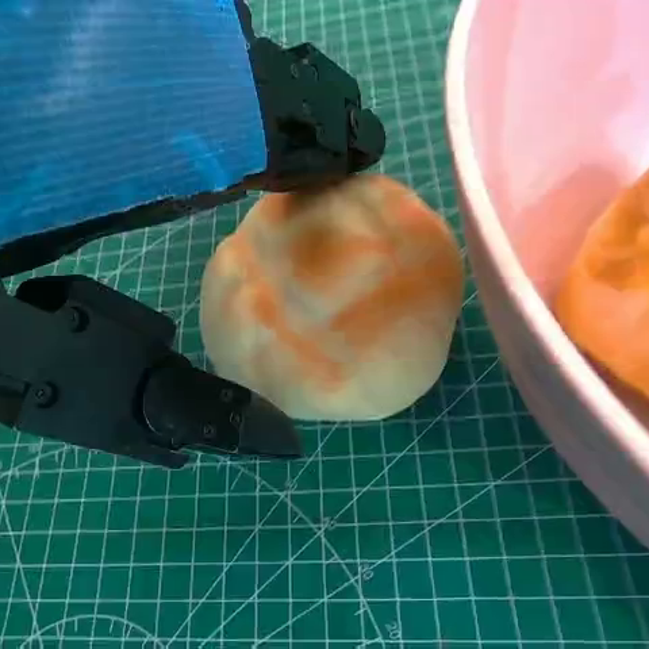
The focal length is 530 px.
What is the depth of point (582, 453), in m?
0.08
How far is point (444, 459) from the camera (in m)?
0.16
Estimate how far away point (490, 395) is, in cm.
16.3
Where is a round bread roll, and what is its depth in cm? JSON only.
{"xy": [330, 298], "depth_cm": 13.8}
